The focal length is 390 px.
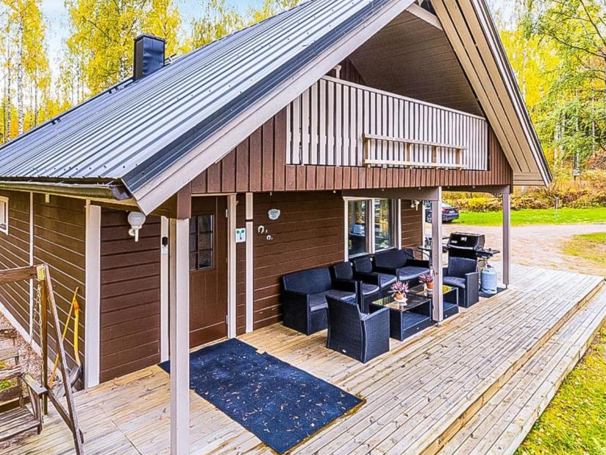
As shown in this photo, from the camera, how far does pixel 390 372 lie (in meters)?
4.53

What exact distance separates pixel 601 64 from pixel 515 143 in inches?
635

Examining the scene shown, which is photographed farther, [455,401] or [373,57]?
[373,57]

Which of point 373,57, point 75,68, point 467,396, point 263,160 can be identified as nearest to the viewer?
point 263,160

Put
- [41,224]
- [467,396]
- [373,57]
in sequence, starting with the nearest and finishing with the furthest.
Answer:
[467,396]
[41,224]
[373,57]

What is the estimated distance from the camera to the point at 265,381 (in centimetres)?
423

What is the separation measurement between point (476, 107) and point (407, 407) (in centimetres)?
530

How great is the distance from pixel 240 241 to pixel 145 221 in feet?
4.63

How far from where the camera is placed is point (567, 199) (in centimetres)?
2526

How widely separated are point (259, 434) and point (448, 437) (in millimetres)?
1642

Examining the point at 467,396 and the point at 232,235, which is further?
the point at 232,235

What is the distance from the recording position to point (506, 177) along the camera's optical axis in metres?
8.09

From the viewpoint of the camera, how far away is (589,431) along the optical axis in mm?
4270

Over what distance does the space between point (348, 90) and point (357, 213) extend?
3.57 metres

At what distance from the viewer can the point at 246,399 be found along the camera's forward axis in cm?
386

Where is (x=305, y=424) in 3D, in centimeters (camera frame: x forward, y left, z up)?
(350, -1, -171)

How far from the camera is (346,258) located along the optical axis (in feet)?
23.5

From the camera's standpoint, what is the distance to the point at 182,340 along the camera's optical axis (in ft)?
9.56

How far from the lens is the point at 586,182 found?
25975 millimetres

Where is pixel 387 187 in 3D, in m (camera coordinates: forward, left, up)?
(5.03, -1.05, 0.51)

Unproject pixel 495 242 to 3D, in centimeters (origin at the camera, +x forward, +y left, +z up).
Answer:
(1474, -689, -51)

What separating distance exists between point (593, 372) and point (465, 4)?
16.7 feet
